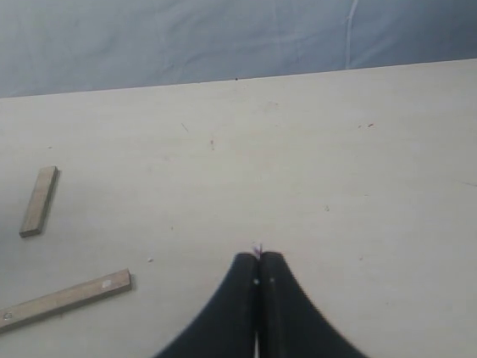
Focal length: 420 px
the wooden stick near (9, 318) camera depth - 324 mm
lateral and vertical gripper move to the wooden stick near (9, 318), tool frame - left 191 mm / down 145 mm
